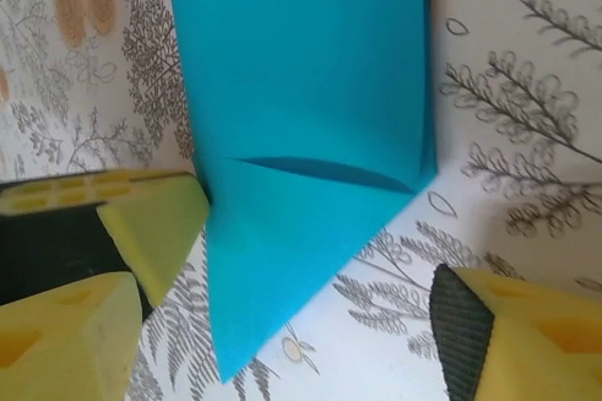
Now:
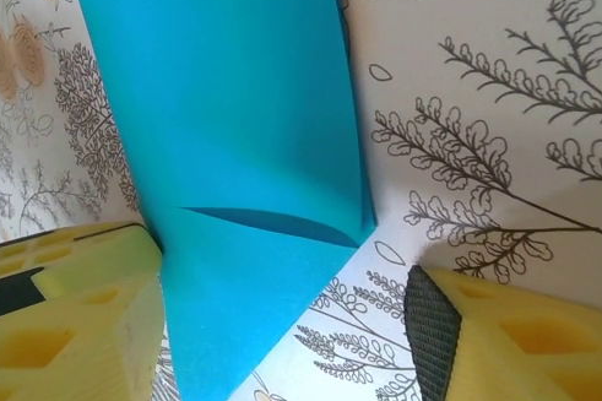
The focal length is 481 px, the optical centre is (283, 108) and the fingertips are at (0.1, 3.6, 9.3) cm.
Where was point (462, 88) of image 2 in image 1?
[538, 44]
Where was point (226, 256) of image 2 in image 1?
[275, 206]
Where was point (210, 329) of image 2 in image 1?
[247, 283]
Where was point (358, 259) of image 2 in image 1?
[410, 210]
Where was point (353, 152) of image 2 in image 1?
[420, 102]
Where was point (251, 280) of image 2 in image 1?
[298, 227]
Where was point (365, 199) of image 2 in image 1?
[426, 149]
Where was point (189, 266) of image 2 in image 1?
[236, 217]
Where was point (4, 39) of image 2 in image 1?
out of view
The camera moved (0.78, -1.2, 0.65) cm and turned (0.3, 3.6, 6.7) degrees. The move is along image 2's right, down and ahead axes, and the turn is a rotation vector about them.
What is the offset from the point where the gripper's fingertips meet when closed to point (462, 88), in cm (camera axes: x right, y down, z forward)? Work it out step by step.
Same point in image 1: (538, 44)
Lens distortion: small
Without the rotation = (538, 44) rotated by (-0.3, -3.6, -6.7) degrees = (492, 22)
Shift in y = 22 − 88 = -66 px
Pixels from centre = 22 − 108 = -86 px
Depth = (focal length × move down − pixels from centre × move ahead) / shift = (481 × (-1.2) − (-86) × 0.65) / (-66) = (-577.2 − (-55.9)) / (-66) = -521.3 / (-66) = 7.9 cm
Right of the camera = (x − centre x) × depth / focal length = (462 − 283) × 7.9 / 481 = 2.9 cm
Down from the camera = (y − centre y) × depth / focal length = (88 − 108) × 7.9 / 481 = -0.3 cm
From the fingertips = (right, down, depth) − fingertips = (2.9, -0.3, 7.9) − (0.1, 3.6, 9.3) = (2.8, -3.9, -1.4) cm
If I closed now, would that point be between the fingertips? no
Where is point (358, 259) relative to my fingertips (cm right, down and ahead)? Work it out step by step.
Same point in image 1: (410, 210)
Lens distortion: small
Without the rotation = (410, 210) rotated by (-0.3, -3.6, -6.7) degrees = (389, 198)
Shift in y = 198 − 259 = -61 px
Pixels from centre = 198 − 108 = 90 px
Depth = (focal length × move down − pixels from centre × move ahead) / shift = (481 × (-1.2) − 90 × 0.65) / (-61) = (-577.2 − 58.5) / (-61) = -635.7 / (-61) = 10.4 cm
Right of the camera = (x − centre x) × depth / focal length = (358 − 283) × 10.4 / 481 = 1.6 cm
Down from the camera = (y − centre y) × depth / focal length = (259 − 108) × 10.4 / 481 = 3.3 cm
From the fingertips = (right, down, depth) − fingertips = (1.6, 3.3, 10.4) − (0.1, 3.6, 9.3) = (1.5, -0.3, 1.1) cm
If I closed now, would that point be between the fingertips? maybe
